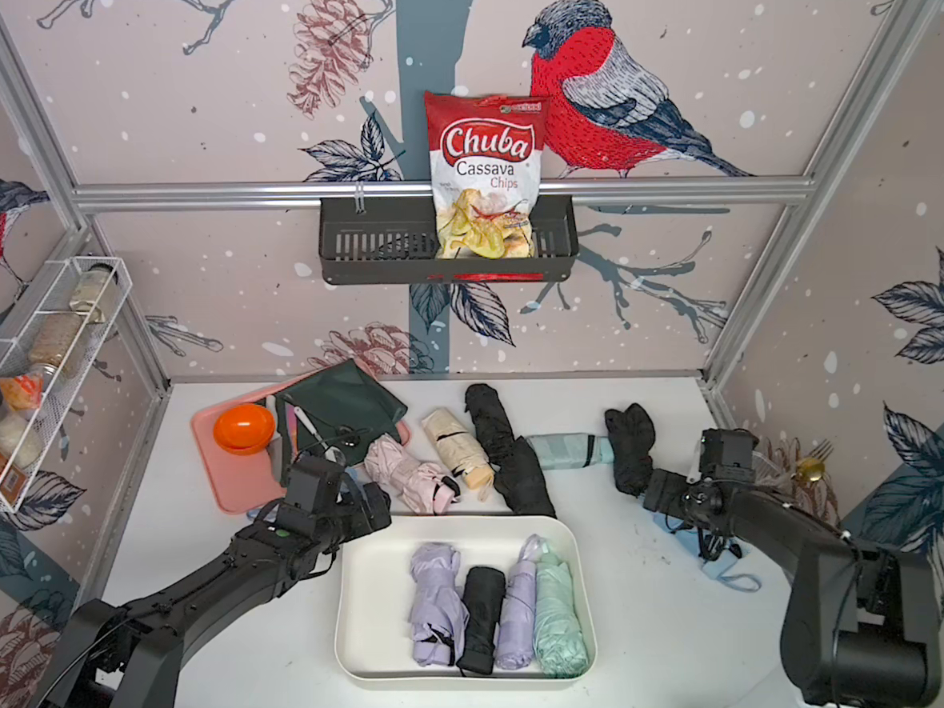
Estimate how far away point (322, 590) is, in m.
0.924
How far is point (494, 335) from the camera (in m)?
1.231
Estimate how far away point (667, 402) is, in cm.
121.3
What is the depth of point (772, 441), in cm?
109.5
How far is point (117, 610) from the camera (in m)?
0.470
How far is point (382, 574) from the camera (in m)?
0.935
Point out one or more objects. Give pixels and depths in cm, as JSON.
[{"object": "mint green folded umbrella", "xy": [560, 650], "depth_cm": 80.1}, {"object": "orange bowl", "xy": [246, 430], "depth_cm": 110.3}, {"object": "beige folded umbrella", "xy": [454, 446], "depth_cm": 107.0}, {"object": "pink plastic tray", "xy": [235, 480], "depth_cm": 107.6}, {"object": "long black folded umbrella", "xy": [519, 481], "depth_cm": 101.0}, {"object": "dark green cloth pouch", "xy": [344, 397], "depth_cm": 119.6}]
